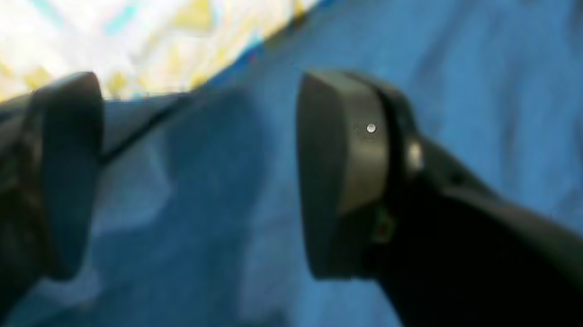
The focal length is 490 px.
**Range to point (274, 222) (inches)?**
The depth is 6.4 in.

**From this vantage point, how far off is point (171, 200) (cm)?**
Approximately 14.8 cm.

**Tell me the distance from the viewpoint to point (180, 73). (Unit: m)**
Around 0.158 m.

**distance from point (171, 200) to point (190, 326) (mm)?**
The distance is about 40 mm.

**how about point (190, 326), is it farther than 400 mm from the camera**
no

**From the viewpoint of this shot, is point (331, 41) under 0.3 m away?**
yes

